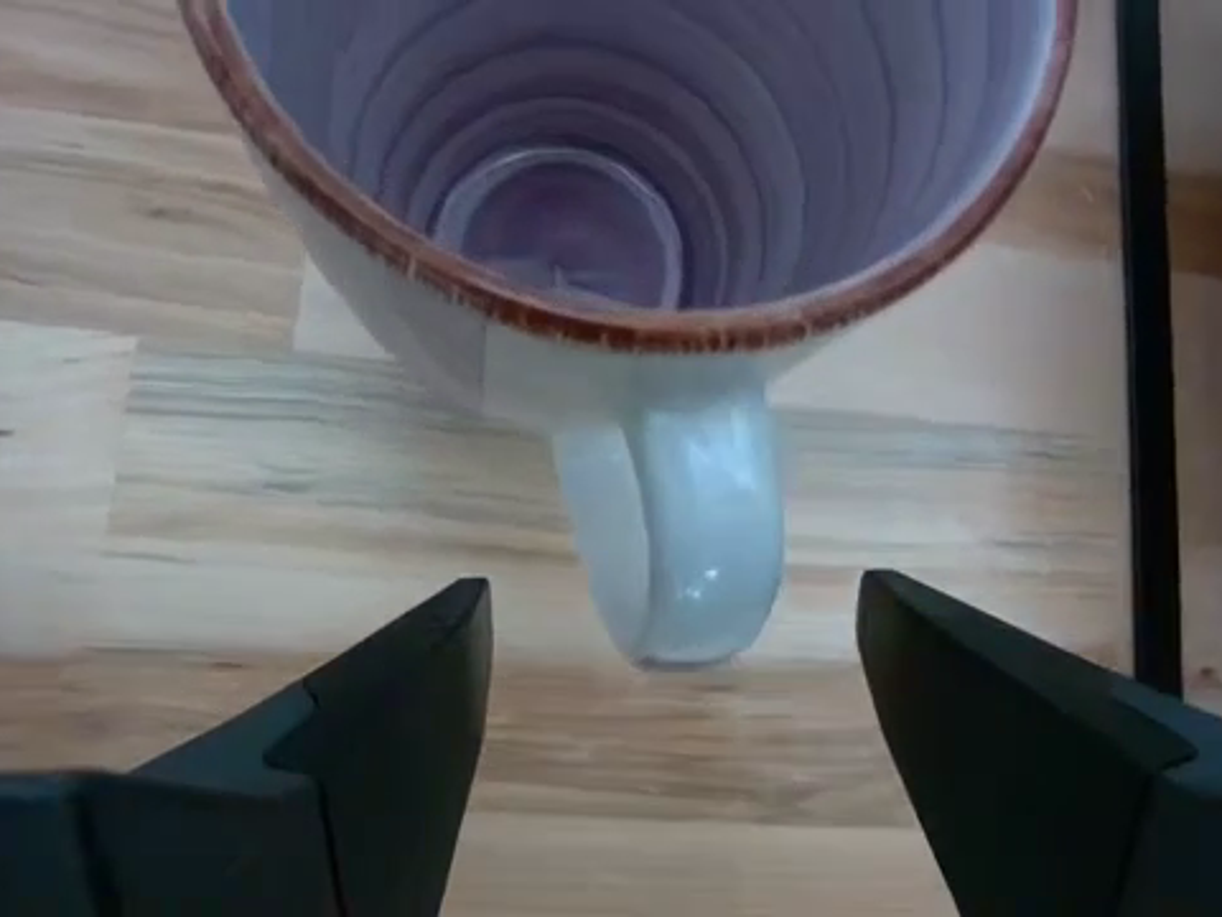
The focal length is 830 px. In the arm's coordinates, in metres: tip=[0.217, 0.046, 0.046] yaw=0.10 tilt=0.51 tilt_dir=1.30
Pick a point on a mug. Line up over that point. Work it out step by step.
Mug: pixel (614, 192)
Where the gripper would land: (672, 610)
Gap right in the picture ≈ 0.003 m
Gap up in the picture ≈ 0.080 m
Picture right, in the arm's axes = (cos(yaw), sin(yaw)) = (cos(0.10), sin(0.10)) = (0.995, 0.100)
Picture up, in the arm's axes = (-sin(yaw), cos(yaw)) = (-0.100, 0.995)
Move = gap right × picture right + gap up × picture up = 0.003 × (0.995, 0.100) + 0.080 × (-0.100, 0.995) = (-0.005, 0.080) m
Goal = tip + move = (0.217, 0.046) + (-0.005, 0.080) = (0.212, 0.126) m
Distance to move = √((-0.005)² + 0.080²) = 0.080 m
Already lined up (within 0.02 m)? 0.080 ≥ 0.02, so no
